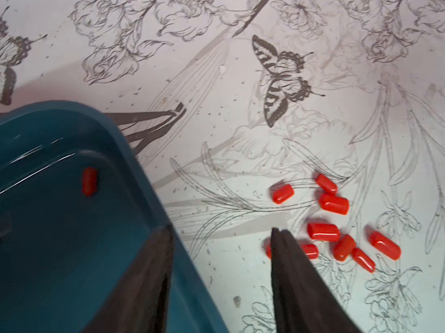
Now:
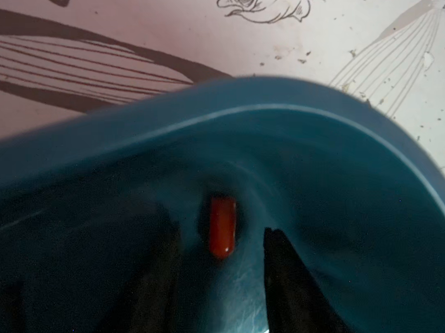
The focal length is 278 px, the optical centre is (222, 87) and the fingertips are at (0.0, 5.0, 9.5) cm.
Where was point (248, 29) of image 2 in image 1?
[102, 87]
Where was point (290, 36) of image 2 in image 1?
[127, 83]
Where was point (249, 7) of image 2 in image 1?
[102, 76]
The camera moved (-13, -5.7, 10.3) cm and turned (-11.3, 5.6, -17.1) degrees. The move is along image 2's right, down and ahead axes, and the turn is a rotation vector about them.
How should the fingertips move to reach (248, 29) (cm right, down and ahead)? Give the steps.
Same point in image 1: (102, 87)
Lens distortion: small
Without the rotation = (102, 87) rotated by (11.3, -5.6, 17.1) degrees = (78, -12)
Disparity in x = 78 - 248 = -170 px
Pixels from centre = 78 - 222 = -144 px
Depth = (focal length * move right - pixels from centre * move ahead) / disparity = (278 * (-13) - (-144) * 10.3) / (-170) = (-3614 - (-1483.2)) / (-170) = -2130.8 / (-170) = 12.5 cm
Right of the camera = (x - centre x) * depth / focal length = (248 - 222) * 12.5 / 278 = 1.2 cm
Down from the camera = (y - centre y) * depth / focal length = (29 - 87) * 12.5 / 278 = -2.6 cm
From the fingertips = (right, down, depth) - fingertips = (1.2, -2.6, 12.5) - (0.0, 5.0, 9.5) = (1.2, -7.6, 3.0) cm
Between the fingers? no
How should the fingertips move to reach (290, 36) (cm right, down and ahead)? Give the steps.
Same point in image 1: (127, 83)
Lens distortion: small
Without the rotation = (127, 83) rotated by (11.3, -5.6, 17.1) degrees = (106, -8)
Disparity in x = 106 - 290 = -184 px
Pixels from centre = 106 - 222 = -116 px
Depth = (focal length * move right - pixels from centre * move ahead) / disparity = (278 * (-13) - (-116) * 10.3) / (-184) = (-3614 - (-1194.8)) / (-184) = -2419.2 / (-184) = 13.1 cm
Right of the camera = (x - centre x) * depth / focal length = (290 - 222) * 13.1 / 278 = 3.2 cm
Down from the camera = (y - centre y) * depth / focal length = (36 - 87) * 13.1 / 278 = -2.4 cm
From the fingertips = (right, down, depth) - fingertips = (3.2, -2.4, 13.1) - (0.0, 5.0, 9.5) = (3.2, -7.4, 3.6) cm
Between the fingers? no
